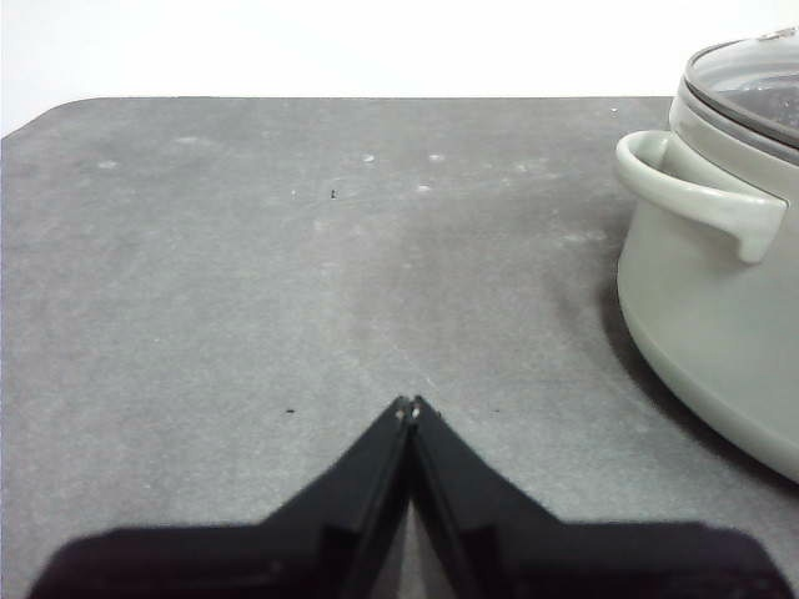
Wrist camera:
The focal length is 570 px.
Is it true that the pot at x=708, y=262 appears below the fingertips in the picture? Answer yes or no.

No.

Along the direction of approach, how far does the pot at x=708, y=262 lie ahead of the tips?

Roughly 3.8 inches ahead of the tips.

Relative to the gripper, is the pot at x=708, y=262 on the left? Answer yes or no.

No

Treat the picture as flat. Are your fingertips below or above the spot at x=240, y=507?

In the picture, the fingertips are above the spot at x=240, y=507.

